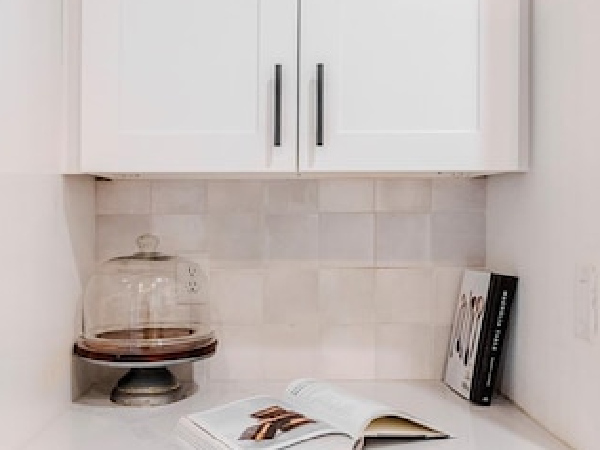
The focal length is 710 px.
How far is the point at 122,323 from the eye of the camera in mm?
1562

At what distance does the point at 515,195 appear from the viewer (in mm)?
1463

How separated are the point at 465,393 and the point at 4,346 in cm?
92

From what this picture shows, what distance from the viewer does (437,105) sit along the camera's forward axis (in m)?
1.37

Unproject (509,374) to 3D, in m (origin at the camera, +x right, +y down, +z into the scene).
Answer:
(0.44, 0.32, 1.51)

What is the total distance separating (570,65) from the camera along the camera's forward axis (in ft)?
3.87

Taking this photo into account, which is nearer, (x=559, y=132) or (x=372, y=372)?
(x=559, y=132)

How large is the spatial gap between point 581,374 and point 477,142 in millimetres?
473

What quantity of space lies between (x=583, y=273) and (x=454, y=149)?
364mm

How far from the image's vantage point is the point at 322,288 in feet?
5.54

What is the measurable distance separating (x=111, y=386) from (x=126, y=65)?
736 millimetres

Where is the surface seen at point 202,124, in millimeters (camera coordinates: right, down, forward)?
(-191, -198, 1383)

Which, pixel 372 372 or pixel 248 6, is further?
pixel 372 372

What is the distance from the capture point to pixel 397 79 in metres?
1.37

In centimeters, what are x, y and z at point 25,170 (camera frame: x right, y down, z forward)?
(-47, -9, 120)

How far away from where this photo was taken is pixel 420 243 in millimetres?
1686

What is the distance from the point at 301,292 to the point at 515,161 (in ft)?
1.95

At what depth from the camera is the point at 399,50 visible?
137cm

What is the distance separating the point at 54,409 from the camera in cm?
137

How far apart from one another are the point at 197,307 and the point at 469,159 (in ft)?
2.28

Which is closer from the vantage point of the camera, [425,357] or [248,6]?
[248,6]
